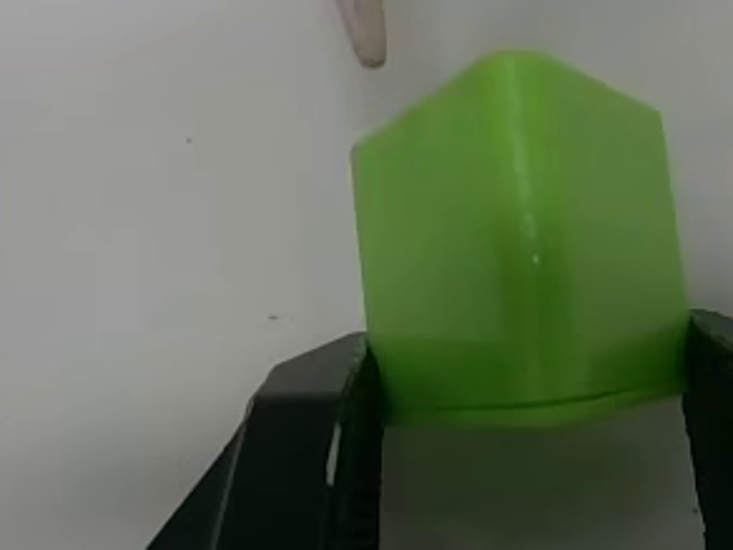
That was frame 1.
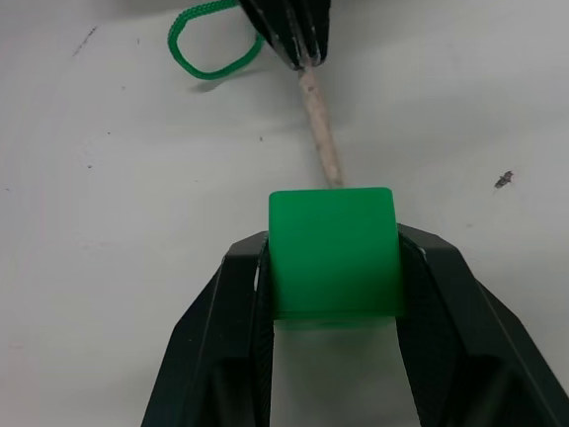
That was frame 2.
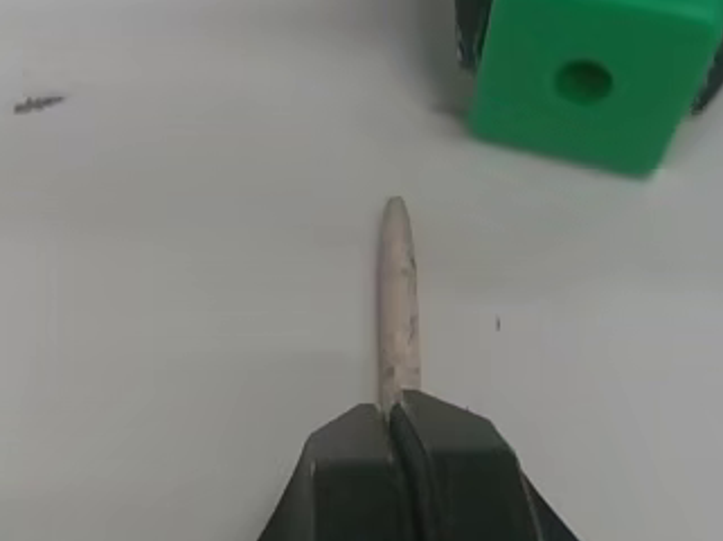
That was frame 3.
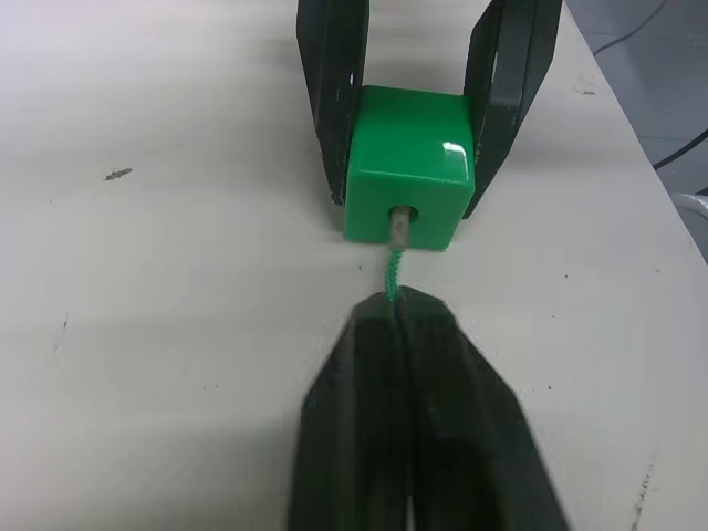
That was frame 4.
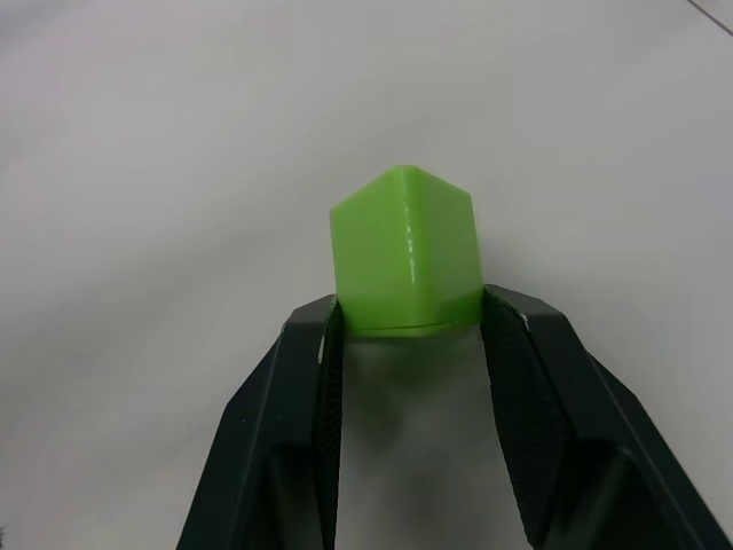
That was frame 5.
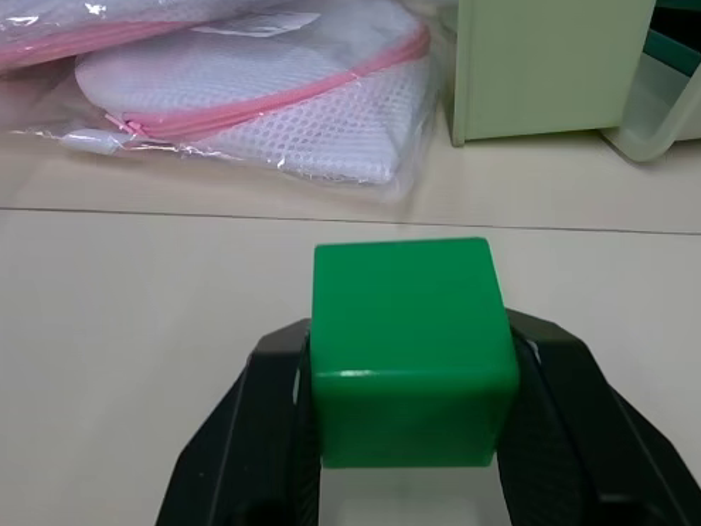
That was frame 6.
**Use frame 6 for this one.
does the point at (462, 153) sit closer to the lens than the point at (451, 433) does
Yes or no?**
no

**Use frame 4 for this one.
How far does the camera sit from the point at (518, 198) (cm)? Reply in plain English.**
The camera sees the point at (518, 198) at a depth of 12.5 centimetres.

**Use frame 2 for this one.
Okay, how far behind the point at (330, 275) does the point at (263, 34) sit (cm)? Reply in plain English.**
Behind the point at (330, 275), at a greater camera distance, sits the point at (263, 34), by 2.2 centimetres.

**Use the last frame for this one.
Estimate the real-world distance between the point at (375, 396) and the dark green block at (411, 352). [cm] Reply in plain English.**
Measured in 3D, the distance from the point at (375, 396) to the dark green block at (411, 352) is 0.8 centimetres.

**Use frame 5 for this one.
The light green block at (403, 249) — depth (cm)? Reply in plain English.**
The distance from the camera to the light green block at (403, 249) comes out to 7.7 centimetres.

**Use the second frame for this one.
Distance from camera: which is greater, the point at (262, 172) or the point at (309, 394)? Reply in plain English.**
Of the point at (262, 172) and the point at (309, 394), the more distant from the viewpoint is the point at (262, 172).

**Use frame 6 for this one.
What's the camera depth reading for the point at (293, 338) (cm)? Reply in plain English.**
The depth of the point at (293, 338) is 7.9 centimetres.

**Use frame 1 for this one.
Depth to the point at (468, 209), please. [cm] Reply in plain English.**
As far as I can tell, the point at (468, 209) is 8.2 centimetres from the camera.

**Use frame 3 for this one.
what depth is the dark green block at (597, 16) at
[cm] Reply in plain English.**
Along the camera's viewing axis, the dark green block at (597, 16) is 11.4 centimetres out.

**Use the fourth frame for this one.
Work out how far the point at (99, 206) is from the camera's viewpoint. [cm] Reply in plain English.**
Seen from the camera, the point at (99, 206) lies at a depth of 11.7 centimetres.

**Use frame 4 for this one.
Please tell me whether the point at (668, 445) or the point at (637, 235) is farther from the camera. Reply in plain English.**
Comparing the point at (637, 235) and the point at (668, 445), the more distant object is the point at (637, 235).

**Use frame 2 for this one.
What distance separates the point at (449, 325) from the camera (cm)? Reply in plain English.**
The distance from the camera to the point at (449, 325) is 6.0 centimetres.

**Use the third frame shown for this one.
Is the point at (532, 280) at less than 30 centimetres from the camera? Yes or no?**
yes

